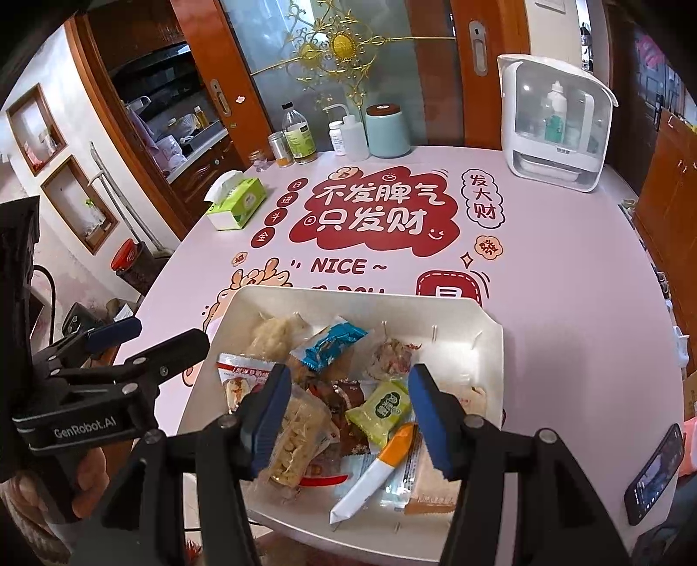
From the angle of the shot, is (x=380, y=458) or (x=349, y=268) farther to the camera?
(x=349, y=268)

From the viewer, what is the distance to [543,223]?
389mm

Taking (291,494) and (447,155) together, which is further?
(447,155)

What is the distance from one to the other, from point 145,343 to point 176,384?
6.73 inches

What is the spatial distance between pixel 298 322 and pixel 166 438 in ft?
0.966

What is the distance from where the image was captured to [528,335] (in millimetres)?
291

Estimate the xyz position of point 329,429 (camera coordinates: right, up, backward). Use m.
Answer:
(-0.019, -0.122, -0.228)

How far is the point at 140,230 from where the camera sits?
1243 mm

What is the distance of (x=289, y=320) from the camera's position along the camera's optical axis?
1.125 feet

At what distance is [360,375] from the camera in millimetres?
291

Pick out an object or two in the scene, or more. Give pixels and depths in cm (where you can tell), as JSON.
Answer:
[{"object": "green packet", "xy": [384, 407], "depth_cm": 23.2}, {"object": "phone", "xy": [654, 475]}, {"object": "long white stick pack", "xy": [375, 479], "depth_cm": 18.6}]

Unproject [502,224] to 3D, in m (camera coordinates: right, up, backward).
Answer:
(0.276, 0.135, -0.409)

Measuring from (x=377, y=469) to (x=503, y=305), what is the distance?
10.59 inches

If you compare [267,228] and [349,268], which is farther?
[267,228]

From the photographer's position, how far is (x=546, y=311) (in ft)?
0.986

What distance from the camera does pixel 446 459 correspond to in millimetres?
64

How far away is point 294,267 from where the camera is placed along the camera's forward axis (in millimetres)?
457

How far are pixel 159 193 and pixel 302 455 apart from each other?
4.740 ft
